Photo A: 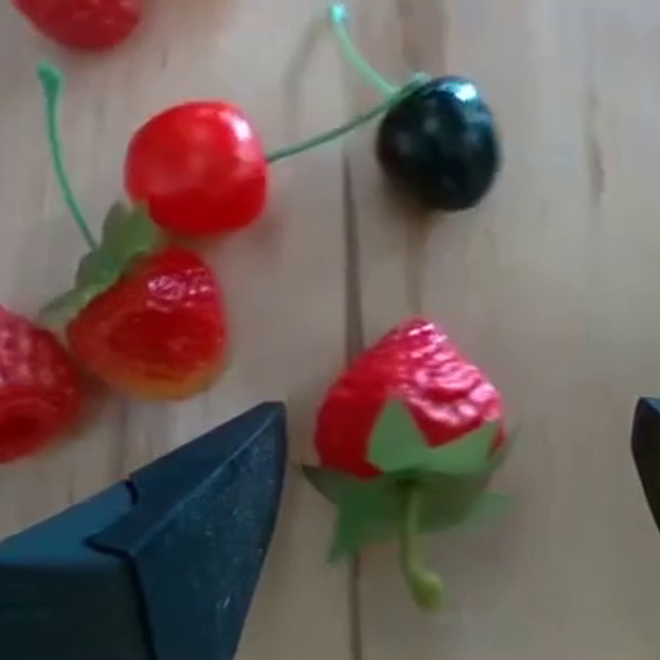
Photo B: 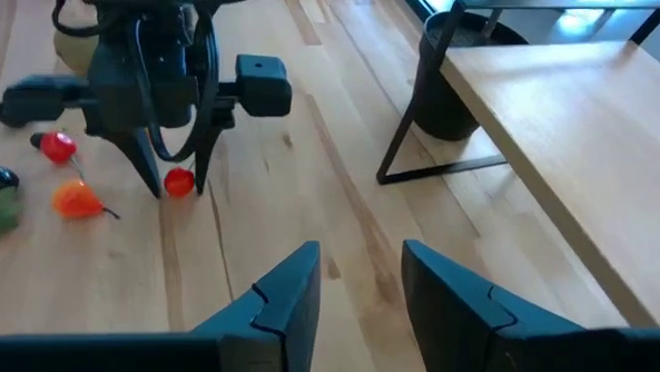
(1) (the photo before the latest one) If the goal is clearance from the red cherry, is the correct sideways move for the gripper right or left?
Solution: Right
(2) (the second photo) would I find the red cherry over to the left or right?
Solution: Left
